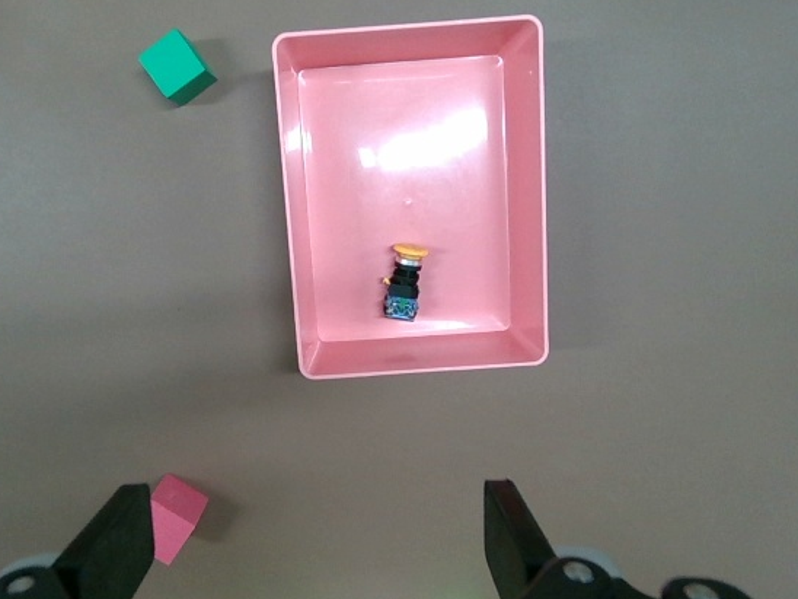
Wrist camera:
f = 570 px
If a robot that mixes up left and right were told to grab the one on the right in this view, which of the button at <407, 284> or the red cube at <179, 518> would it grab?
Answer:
the red cube
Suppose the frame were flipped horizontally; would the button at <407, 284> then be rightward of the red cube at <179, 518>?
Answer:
no
